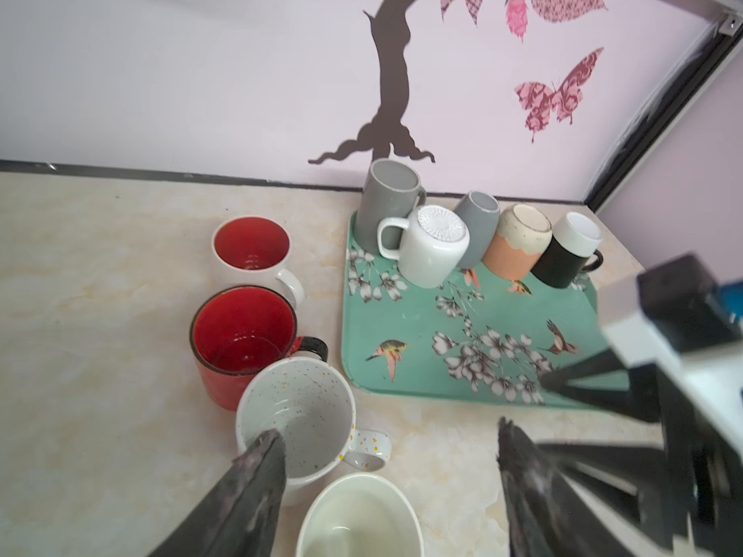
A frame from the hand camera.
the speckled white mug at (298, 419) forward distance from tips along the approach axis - 0.170 metres.
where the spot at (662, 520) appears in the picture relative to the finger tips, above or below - Below.
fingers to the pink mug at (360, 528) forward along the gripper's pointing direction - 0.097 metres.
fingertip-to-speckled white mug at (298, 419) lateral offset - Left by 0.089 metres.
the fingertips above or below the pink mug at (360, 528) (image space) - Above.
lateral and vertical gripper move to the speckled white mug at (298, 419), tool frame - Left by 0.089 metres, down by 0.196 metres.
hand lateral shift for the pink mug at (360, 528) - Left by 0.023 metres.
